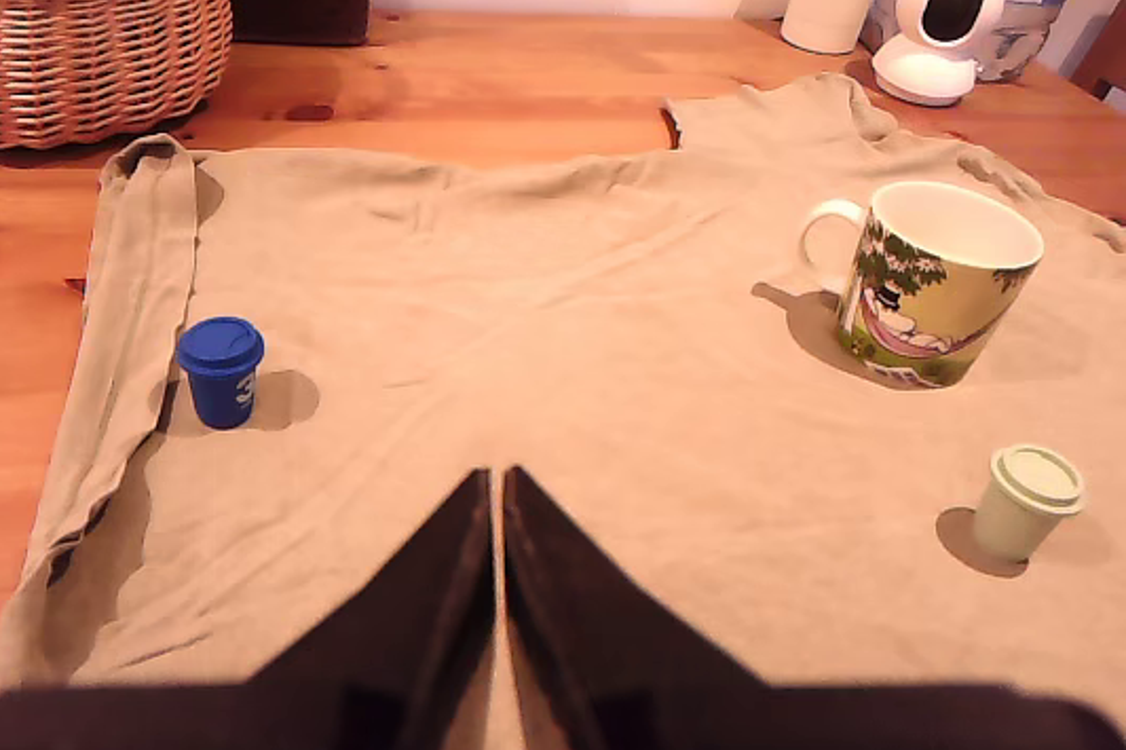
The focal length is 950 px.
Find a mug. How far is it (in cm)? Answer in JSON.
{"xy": [945, 258], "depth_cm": 44.7}
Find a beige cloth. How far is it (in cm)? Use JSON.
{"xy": [603, 322], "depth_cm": 50.6}
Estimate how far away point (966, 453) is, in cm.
45.3
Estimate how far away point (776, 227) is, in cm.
60.5
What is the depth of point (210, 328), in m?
0.41
